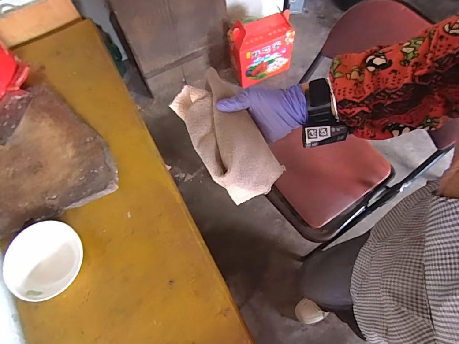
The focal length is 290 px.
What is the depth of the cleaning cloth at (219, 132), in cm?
47.0
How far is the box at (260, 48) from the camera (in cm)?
141.0
